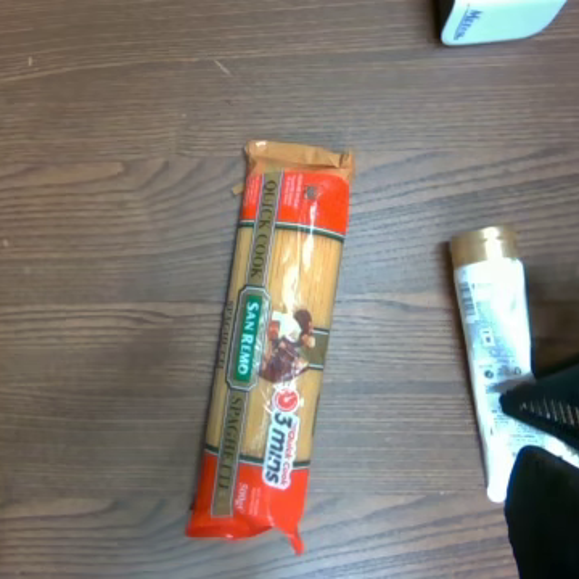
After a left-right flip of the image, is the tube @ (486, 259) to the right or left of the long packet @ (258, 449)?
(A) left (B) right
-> (A)
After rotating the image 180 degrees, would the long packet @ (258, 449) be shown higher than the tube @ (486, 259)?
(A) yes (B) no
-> (A)
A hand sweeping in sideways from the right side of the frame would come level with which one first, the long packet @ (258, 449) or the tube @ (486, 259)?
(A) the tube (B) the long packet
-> (A)
